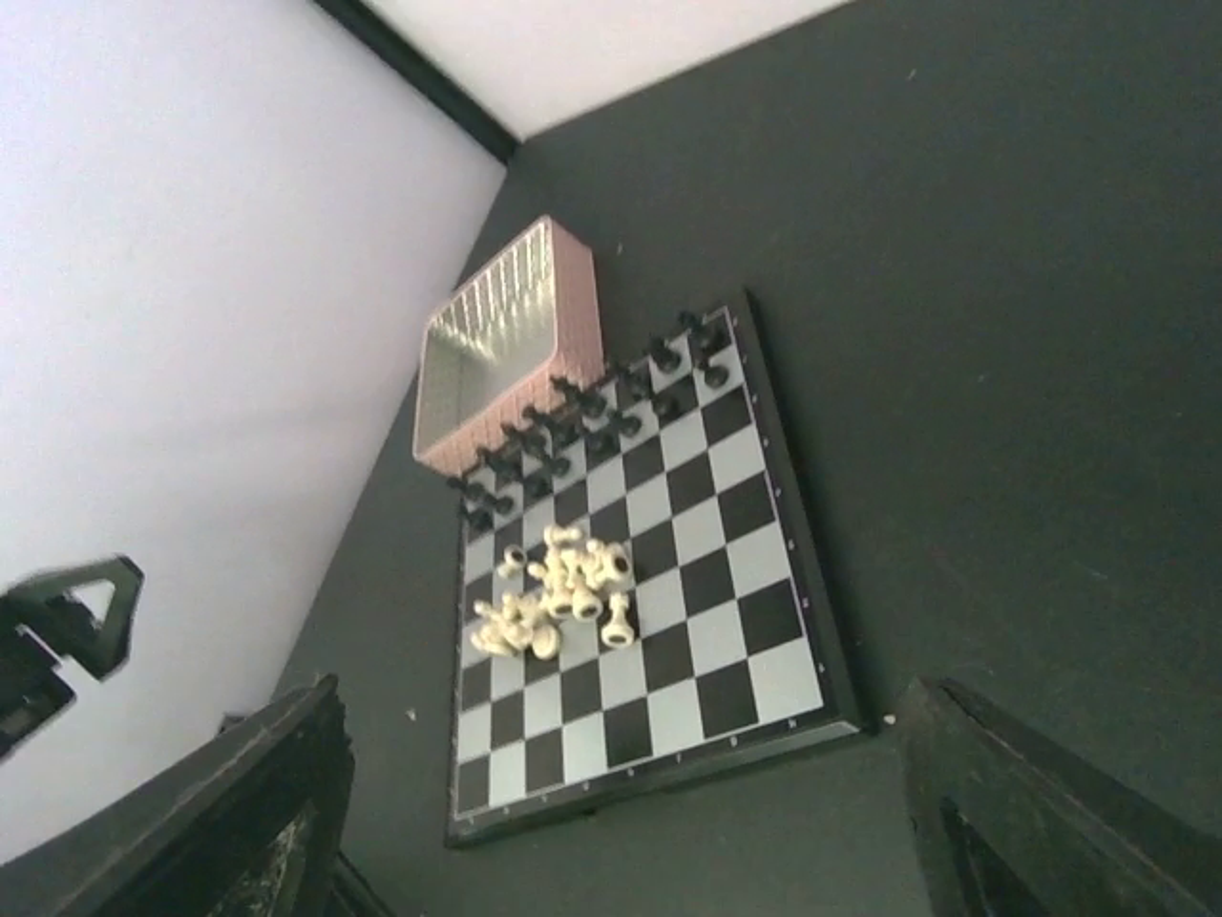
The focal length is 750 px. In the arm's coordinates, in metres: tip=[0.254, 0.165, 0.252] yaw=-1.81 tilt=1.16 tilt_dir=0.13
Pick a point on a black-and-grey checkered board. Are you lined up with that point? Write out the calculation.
Black-and-grey checkered board: pixel (722, 686)
Going straight down, the gripper lands at: (1091, 857)
Gap right in the image ≈ -0.134 m
Gap up in the image ≈ 0.081 m
Image right, in the arm's axes = (cos(yaw), sin(yaw)) = (cos(-1.81), sin(-1.81)) = (-0.237, -0.972)
Image up, in the arm's axes = (-sin(yaw), cos(yaw)) = (0.972, -0.237)
Move = gap right * image right + gap up * image up = -0.134 * (-0.237, -0.972) + 0.081 * (0.972, -0.237) = (0.110, 0.111) m
Target = tip + move = (0.254, 0.165) + (0.110, 0.111) = (0.364, 0.276) m
Length of the move = sqrt(0.110^2 + 0.111^2) = 0.156 m
Lined up (within 0.02 m)? 0.156 >= 0.02, so no
